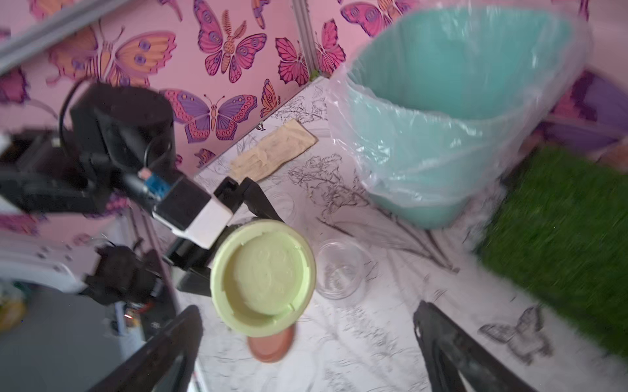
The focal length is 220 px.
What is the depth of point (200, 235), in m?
0.183
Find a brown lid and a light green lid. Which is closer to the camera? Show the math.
Brown lid: pixel (269, 349), depth ≈ 36.6 cm
Light green lid: pixel (265, 267), depth ≈ 17.9 cm
Depths: 17.9 < 36.6
Answer: light green lid
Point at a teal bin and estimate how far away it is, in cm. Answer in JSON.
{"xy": [439, 100], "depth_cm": 40.9}
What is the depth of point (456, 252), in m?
0.385
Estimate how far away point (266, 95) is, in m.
0.792
